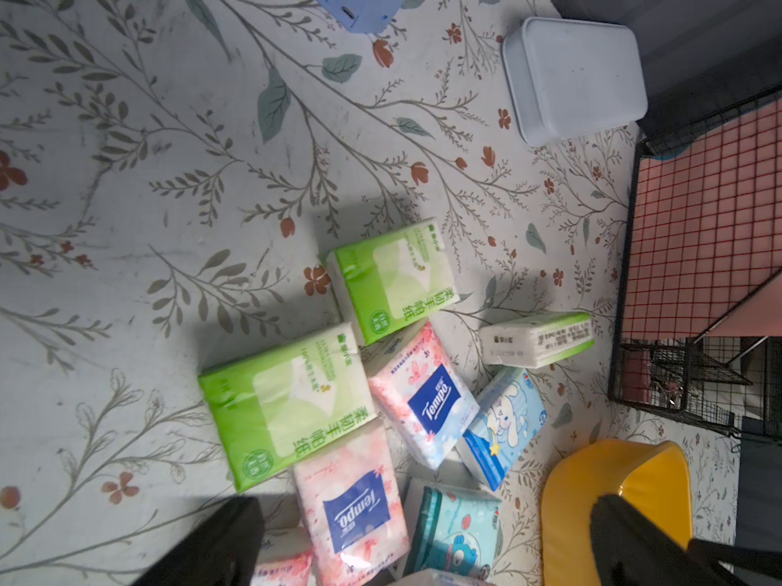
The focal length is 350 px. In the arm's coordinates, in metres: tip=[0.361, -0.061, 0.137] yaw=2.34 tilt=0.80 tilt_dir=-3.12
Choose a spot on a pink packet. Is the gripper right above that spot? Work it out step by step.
Pink packet: pixel (345, 481)
Going straight down, the gripper lands at: (310, 440)
Error right in the image ≈ 0.019 m
Error up in the image ≈ -0.022 m
Image right, in the arm's axes = (cos(yaw), sin(yaw)) = (cos(2.34), sin(2.34)) = (-0.696, 0.718)
Image up, in the arm's axes = (-sin(yaw), cos(yaw)) = (-0.718, -0.696)
Move = error right × image right + error up × image up = 0.019 × (-0.696, 0.718) + (-0.022) × (-0.718, -0.696) = (0.003, 0.029) m
Target = tip + move = (0.361, -0.061) + (0.003, 0.029) = (0.364, -0.032) m
Distance to move = √(0.003² + 0.029²) = 0.029 m
Lined up (within 0.02 m)? 0.029 ≥ 0.02, so no
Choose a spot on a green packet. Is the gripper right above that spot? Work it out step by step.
Green packet: pixel (290, 398)
Going straight down, the gripper lands at: (310, 440)
Error right in the image ≈ -0.010 m
Error up in the image ≈ 0.020 m
Image right, in the arm's axes = (cos(yaw), sin(yaw)) = (cos(2.34), sin(2.34)) = (-0.696, 0.718)
Image up, in the arm's axes = (-sin(yaw), cos(yaw)) = (-0.718, -0.696)
Move = error right × image right + error up × image up = -0.010 × (-0.696, 0.718) + 0.020 × (-0.718, -0.696) = (-0.007, -0.021) m
Target = tip + move = (0.361, -0.061) + (-0.007, -0.021) = (0.354, -0.082) m
Distance to move = √((-0.007)² + (-0.021)²) = 0.022 m
Lined up (within 0.02 m)? 0.022 ≥ 0.02, so no
